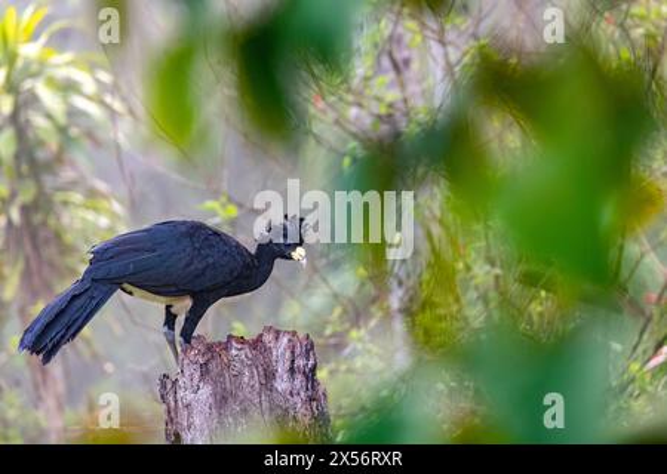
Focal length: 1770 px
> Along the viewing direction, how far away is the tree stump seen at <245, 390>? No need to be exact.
457cm
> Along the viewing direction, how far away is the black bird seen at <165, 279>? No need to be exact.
490cm
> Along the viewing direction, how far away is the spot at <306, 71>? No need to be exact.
256cm
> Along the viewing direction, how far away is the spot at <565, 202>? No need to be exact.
243cm
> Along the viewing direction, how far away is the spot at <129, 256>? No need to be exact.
486cm
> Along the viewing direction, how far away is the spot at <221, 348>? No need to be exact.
477cm
